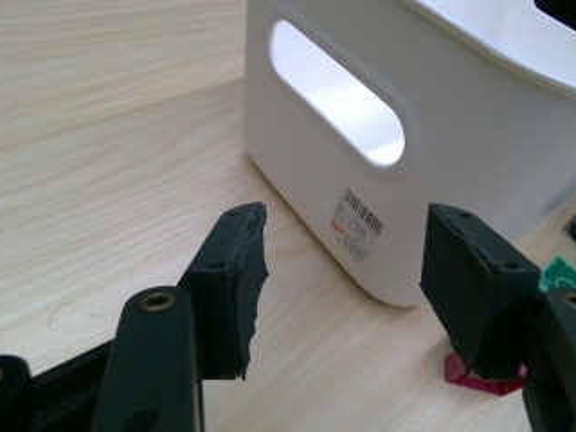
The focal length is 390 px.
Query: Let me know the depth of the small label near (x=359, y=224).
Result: 0.18 metres from the camera.
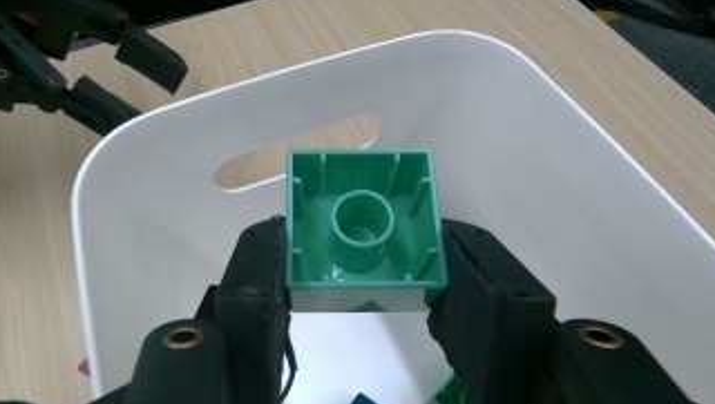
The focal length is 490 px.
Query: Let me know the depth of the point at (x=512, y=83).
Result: 0.21 metres from the camera.
